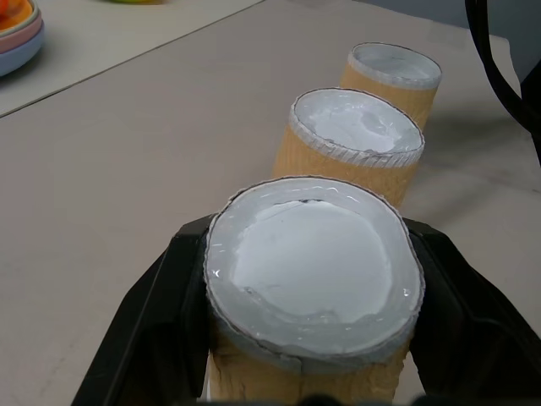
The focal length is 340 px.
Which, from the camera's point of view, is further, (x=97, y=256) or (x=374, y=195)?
(x=97, y=256)

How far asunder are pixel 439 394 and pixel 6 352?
0.155 meters

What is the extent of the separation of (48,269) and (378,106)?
16.9cm

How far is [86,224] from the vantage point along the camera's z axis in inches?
7.09

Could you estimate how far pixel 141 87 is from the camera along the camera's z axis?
0.293m

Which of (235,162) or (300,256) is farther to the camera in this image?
(235,162)

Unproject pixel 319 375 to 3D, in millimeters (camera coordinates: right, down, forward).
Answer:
(8, 30, 58)

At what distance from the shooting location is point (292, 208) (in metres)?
0.077

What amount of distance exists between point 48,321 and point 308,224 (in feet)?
0.434

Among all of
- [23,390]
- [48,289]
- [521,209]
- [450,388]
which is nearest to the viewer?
[450,388]

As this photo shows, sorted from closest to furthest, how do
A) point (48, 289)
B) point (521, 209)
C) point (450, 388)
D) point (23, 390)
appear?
1. point (450, 388)
2. point (23, 390)
3. point (48, 289)
4. point (521, 209)

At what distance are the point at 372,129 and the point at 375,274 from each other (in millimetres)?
76

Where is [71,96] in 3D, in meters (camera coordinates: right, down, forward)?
(-0.162, -0.088, 0.267)

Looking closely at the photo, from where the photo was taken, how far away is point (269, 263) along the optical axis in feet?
0.220

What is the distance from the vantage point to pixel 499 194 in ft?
0.795

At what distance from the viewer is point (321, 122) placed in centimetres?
12.6

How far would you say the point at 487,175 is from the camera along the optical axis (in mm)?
259

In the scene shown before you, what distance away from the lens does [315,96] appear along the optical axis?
13.7 cm

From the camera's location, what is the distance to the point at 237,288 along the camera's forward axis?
0.207 ft

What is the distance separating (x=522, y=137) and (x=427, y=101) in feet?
0.657

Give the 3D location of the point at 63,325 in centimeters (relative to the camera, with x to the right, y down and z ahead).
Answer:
(-8.9, 5.2, 14.1)
